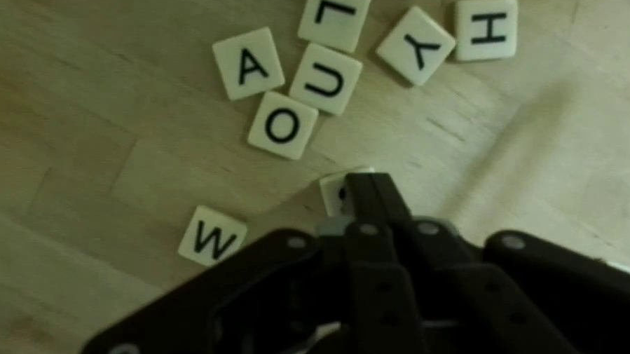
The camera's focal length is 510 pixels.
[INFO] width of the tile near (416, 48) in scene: 19 millimetres
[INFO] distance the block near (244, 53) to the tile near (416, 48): 54 millimetres
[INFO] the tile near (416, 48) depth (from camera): 161 millimetres
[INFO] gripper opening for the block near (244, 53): 18 millimetres
